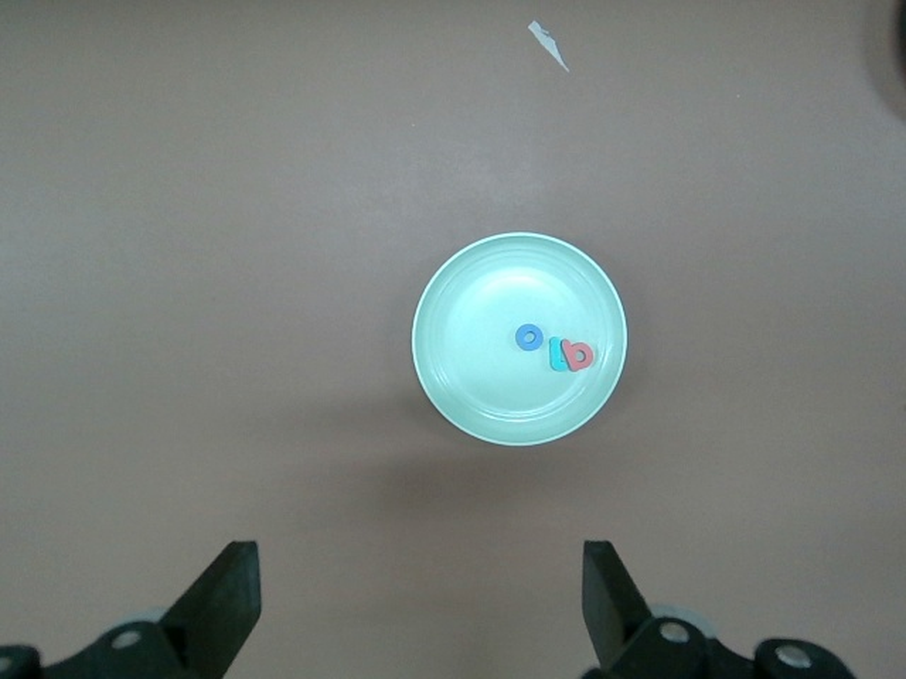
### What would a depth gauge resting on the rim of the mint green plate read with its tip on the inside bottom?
~2 centimetres

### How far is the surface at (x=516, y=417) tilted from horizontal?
~27°

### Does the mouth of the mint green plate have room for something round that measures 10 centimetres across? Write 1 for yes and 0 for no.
1

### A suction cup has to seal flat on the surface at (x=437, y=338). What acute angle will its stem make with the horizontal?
~62°

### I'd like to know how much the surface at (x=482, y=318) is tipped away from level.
~1°

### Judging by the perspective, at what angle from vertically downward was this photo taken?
~6°

